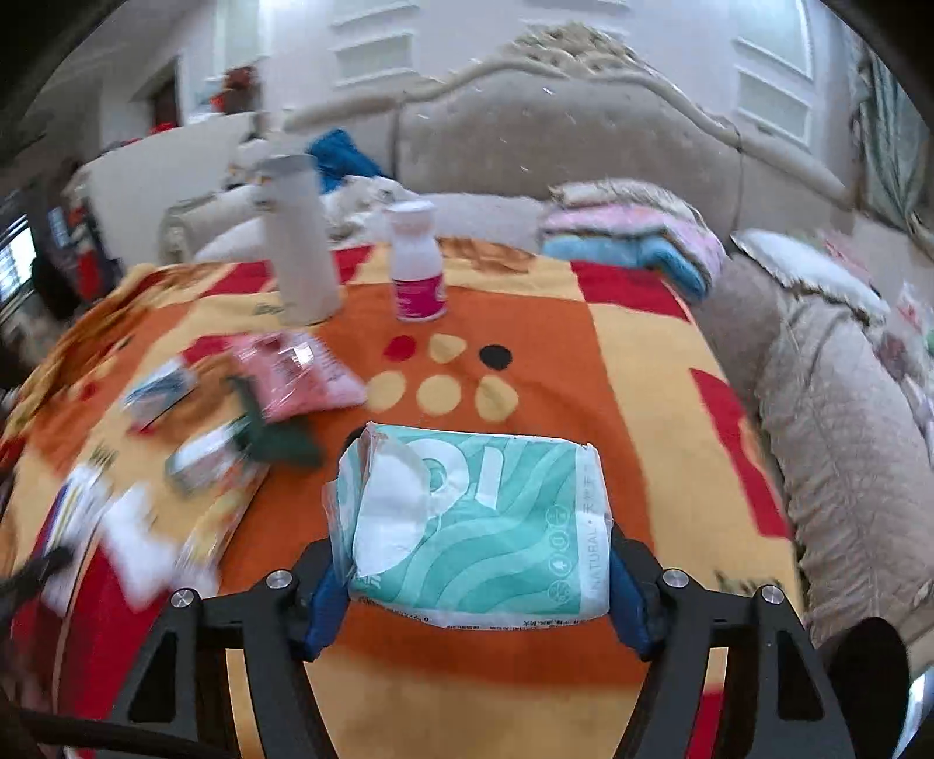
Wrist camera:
farther from camera: the teal tissue pack or the flask?
The flask.
Say how far the teal tissue pack located at column 473, row 526 is from the flask located at column 301, row 239.
Approximately 30.9 cm.
I'd like to know the width of the pink label.
Approximately 4.6 cm.
What's the camera depth reading for the pink wrapper?
Approximately 21.1 cm.
Compute the norm of the vector from the pink label located at column 420, row 299 to the pink wrapper located at column 298, row 373.
Approximately 14.0 cm.
